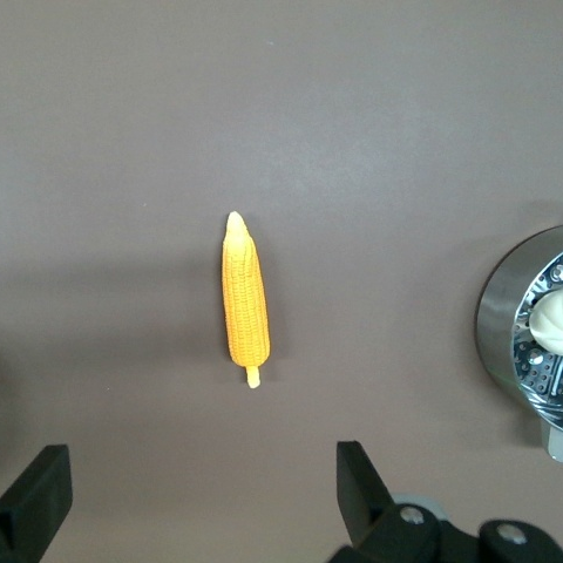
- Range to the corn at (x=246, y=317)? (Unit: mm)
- Roughly 517 mm from the viewpoint.
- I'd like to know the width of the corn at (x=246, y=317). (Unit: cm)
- roughly 4.6 cm
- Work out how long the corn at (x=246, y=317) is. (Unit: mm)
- Around 210 mm long.
